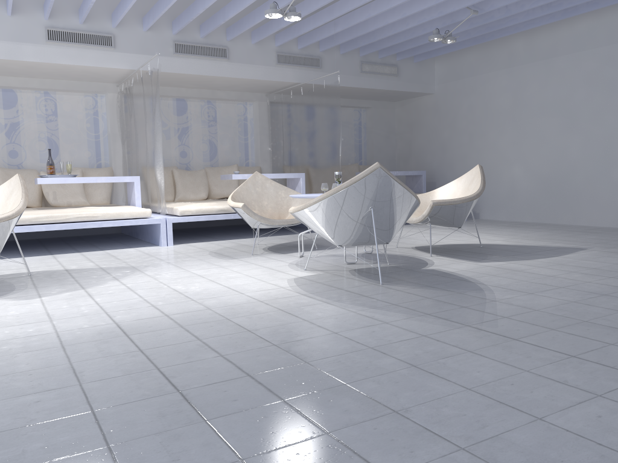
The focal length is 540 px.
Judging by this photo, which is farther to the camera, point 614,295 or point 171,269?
point 171,269

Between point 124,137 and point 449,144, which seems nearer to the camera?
point 124,137

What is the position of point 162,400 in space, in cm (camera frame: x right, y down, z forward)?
(-45, 52, 164)

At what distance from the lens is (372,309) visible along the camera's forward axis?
106 inches

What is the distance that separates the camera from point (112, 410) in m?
1.58

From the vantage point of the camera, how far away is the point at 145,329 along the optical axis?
244 cm

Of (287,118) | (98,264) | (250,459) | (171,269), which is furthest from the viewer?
(287,118)

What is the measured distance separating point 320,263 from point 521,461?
3.00 metres

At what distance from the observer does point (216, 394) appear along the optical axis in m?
1.67

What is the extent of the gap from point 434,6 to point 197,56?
2893 millimetres

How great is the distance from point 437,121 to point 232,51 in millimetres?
3609

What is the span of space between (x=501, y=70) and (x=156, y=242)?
5301 millimetres

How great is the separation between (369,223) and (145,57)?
4204 mm

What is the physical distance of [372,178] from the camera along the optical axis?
3287 millimetres

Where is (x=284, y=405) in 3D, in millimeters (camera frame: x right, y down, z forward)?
(-72, 514, 1580)

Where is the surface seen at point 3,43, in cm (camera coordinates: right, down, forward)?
(-320, -198, 560)

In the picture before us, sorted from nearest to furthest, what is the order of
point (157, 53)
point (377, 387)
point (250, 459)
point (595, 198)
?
point (250, 459)
point (377, 387)
point (157, 53)
point (595, 198)

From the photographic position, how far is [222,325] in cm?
248

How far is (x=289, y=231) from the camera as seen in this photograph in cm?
693

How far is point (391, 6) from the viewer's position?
5.65 meters

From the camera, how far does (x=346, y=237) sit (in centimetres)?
353

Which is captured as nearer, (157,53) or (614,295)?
(614,295)

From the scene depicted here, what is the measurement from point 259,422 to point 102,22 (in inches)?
232
